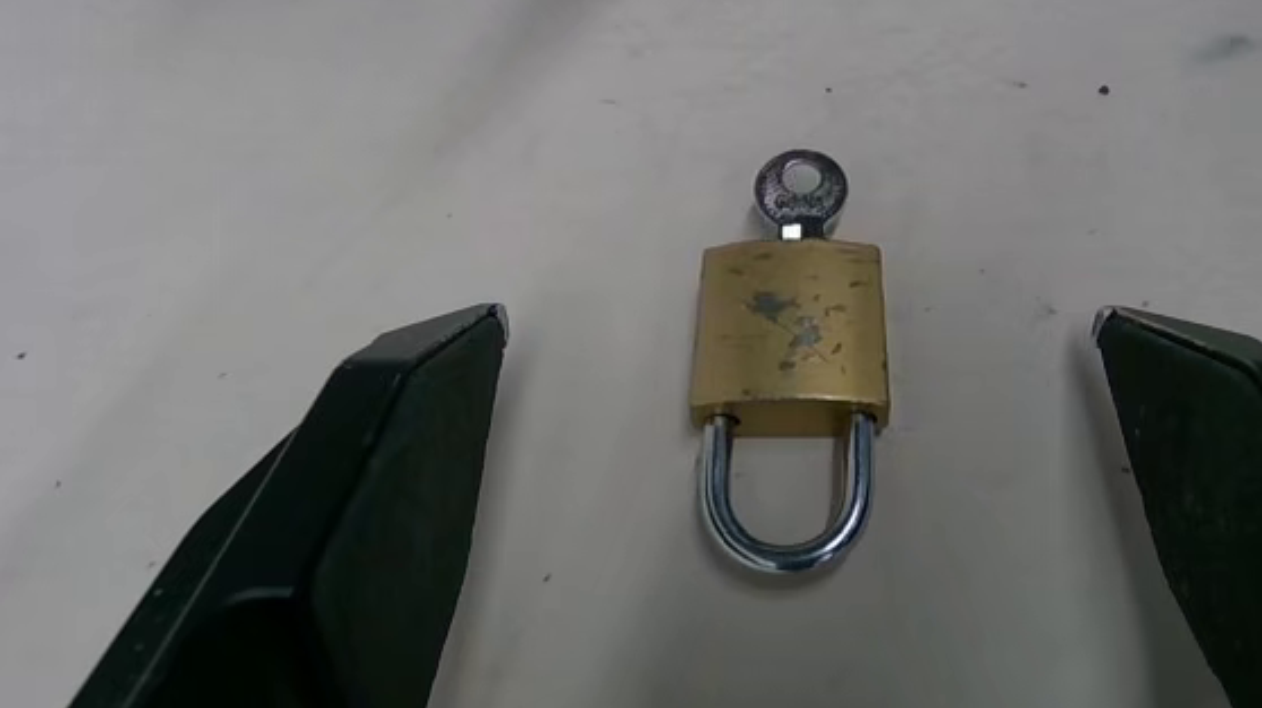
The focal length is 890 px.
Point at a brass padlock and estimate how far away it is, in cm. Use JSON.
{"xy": [792, 363], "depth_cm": 10.0}
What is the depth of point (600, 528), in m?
0.100
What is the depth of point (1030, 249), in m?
0.114
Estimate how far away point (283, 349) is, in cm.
11.8
